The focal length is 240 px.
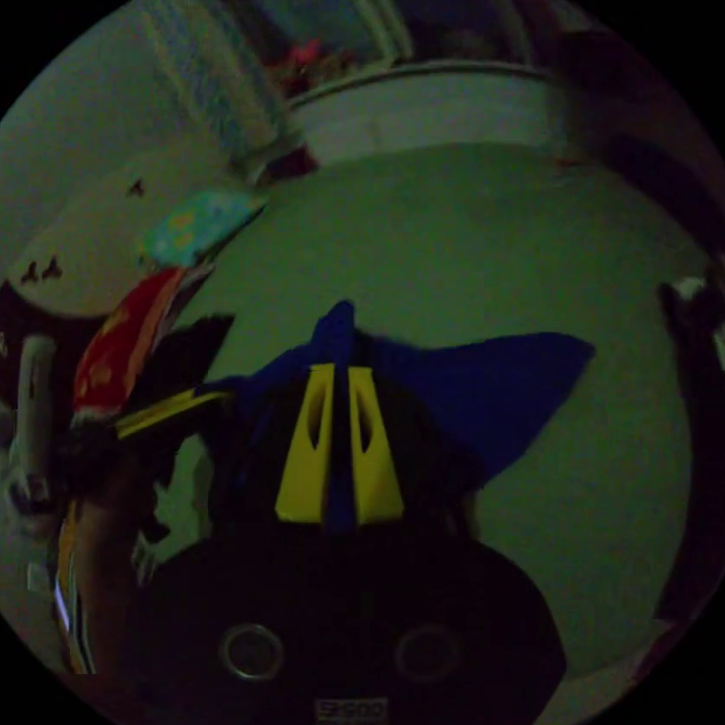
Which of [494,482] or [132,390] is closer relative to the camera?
[494,482]

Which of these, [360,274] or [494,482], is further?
[360,274]

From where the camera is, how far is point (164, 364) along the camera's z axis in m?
0.386

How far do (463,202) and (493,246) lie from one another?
0.196 metres

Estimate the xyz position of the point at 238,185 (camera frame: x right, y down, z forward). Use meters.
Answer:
(-0.747, -1.117, 1.166)

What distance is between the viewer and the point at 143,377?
390 millimetres

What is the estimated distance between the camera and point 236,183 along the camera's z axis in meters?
1.144

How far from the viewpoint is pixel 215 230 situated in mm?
742

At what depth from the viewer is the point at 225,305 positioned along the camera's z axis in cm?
47.2

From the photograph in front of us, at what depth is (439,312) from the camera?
0.286m

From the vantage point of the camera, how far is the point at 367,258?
396mm

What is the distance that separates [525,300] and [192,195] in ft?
4.916

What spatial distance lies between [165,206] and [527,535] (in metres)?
1.543

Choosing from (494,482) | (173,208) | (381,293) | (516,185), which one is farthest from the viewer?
(173,208)

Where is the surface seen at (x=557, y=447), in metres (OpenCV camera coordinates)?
(0.175, 0.072, 0.168)

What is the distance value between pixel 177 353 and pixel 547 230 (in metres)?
0.721

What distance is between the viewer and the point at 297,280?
1.390 feet

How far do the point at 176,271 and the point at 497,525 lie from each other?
0.944 m

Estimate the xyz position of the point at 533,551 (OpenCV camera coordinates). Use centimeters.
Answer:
(14.0, 14.6, 12.9)

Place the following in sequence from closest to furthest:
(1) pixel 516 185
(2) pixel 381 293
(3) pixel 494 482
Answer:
1. (3) pixel 494 482
2. (2) pixel 381 293
3. (1) pixel 516 185

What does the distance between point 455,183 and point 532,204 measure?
0.221m

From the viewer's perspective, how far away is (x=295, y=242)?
538mm
